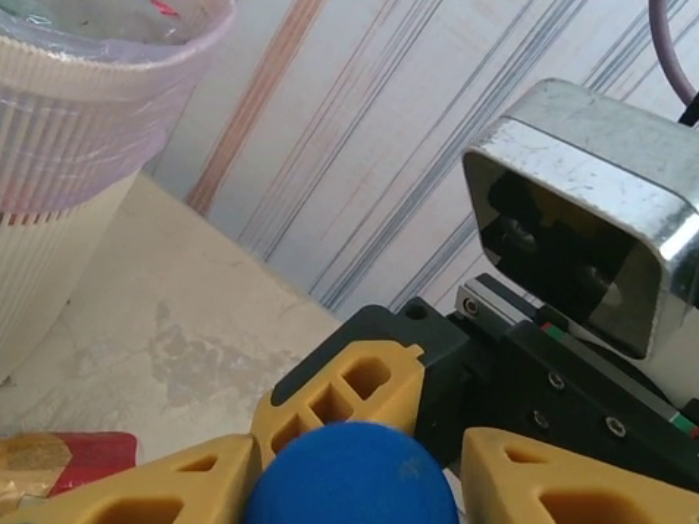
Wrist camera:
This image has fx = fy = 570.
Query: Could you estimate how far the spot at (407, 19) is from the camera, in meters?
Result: 0.601 m
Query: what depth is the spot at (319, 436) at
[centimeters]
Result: 8.6 cm
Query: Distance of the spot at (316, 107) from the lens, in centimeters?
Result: 67.0 cm
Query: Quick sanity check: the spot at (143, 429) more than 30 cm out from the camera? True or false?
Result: True
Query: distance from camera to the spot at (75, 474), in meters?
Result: 0.355 m
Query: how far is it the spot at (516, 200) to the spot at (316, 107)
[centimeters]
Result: 59.0 cm
